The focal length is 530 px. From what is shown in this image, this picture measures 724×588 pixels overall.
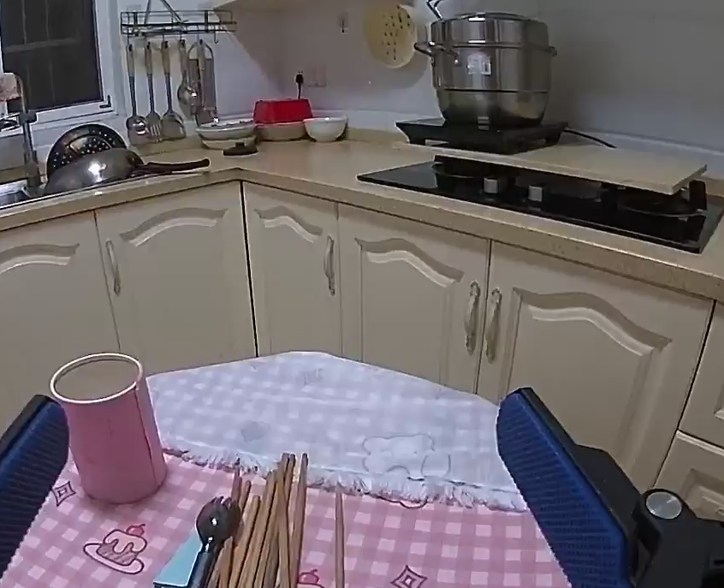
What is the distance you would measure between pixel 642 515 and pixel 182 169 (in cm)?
144.1

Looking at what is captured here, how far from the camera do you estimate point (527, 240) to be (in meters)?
0.839

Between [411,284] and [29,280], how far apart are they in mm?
896

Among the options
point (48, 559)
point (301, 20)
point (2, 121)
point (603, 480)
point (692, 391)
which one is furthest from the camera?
point (301, 20)

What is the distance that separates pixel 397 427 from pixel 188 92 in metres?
1.691

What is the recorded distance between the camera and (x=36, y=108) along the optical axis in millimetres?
1518

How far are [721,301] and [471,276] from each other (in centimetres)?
46.2

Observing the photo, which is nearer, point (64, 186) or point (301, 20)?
point (64, 186)

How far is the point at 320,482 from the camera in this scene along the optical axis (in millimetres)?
433

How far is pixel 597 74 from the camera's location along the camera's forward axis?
1.177 metres

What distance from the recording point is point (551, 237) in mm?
806

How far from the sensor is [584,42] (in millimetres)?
1171

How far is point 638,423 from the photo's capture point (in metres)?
0.772

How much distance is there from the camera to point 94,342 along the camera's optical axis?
1265 mm

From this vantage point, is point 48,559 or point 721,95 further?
point 721,95

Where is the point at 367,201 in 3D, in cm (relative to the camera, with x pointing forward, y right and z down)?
(109.0, 1.3, -19.1)

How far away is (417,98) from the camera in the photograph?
1.624 metres

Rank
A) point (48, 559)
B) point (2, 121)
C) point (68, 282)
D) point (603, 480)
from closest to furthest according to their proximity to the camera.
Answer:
point (603, 480), point (48, 559), point (68, 282), point (2, 121)

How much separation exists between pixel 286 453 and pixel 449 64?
3.019 ft

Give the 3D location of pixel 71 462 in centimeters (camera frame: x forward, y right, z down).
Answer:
(43.5, -27.1, 17.0)

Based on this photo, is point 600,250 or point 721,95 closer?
point 600,250

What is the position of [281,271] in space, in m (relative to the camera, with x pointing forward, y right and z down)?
(1.423, -0.218, -0.060)

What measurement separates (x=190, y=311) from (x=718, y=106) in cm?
149.5
